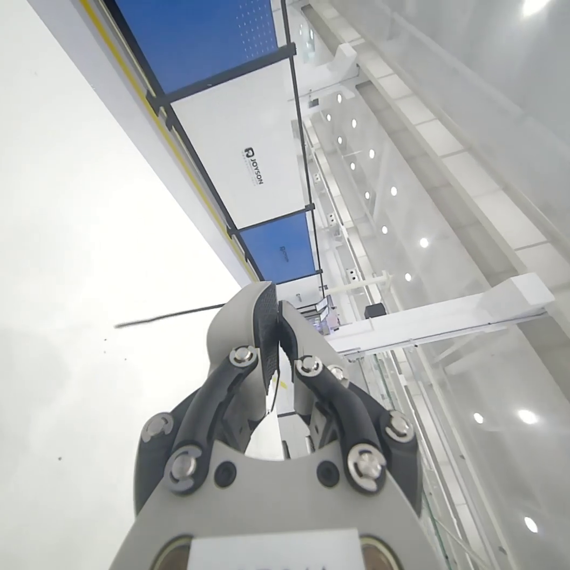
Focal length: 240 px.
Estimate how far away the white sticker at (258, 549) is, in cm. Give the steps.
Physical size ≈ 3.3 cm
Endpoints: (190, 549), (360, 549)
Apparent size = 360 - 190 = 170 px
Distance from the camera = focal length · physical size / apparent size = 240 · 3.3 / 170 = 4.7 cm
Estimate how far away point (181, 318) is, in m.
0.364
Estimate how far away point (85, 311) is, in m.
0.212
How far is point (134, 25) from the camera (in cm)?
129.0
